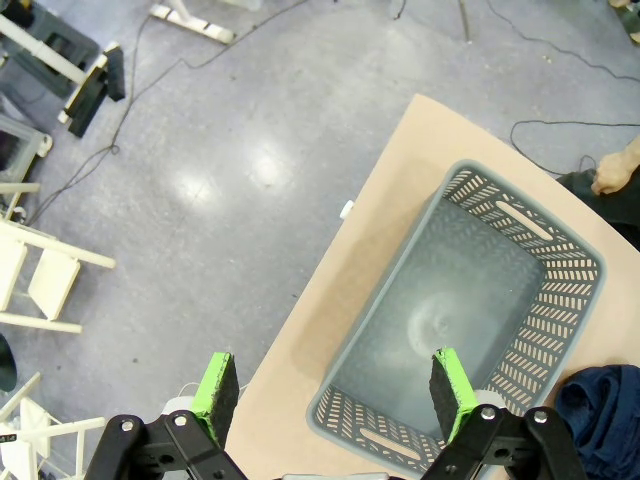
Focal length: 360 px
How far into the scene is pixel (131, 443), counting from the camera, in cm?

7.7 centimeters

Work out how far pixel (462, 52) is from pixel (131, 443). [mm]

1633 millimeters

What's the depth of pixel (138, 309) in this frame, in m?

1.329 meters

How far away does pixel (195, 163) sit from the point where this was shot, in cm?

134.0 centimeters

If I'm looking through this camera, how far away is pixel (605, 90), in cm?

127.7 centimeters

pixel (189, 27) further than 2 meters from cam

No

